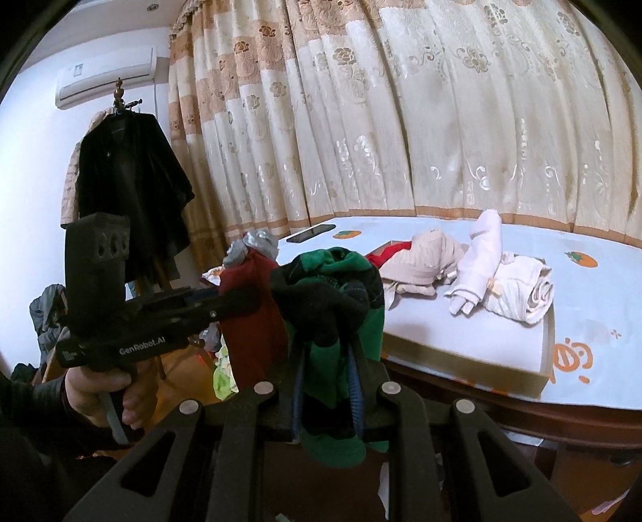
How far does the camera sit from the point at column 182, row 368? Answer: 140.9 centimeters
How far does the point at column 311, row 347 lie from the point of view of this shot? Answer: 10.2 centimeters
Straight-line distance, the point at column 168, row 114 to the point at column 311, row 347? Answer: 201.3 centimeters
At what distance from the camera does the point at column 168, row 114 appear? Answer: 124.2 centimeters
Need depth of the point at column 404, row 119 from the camera. Answer: 59.5 centimeters
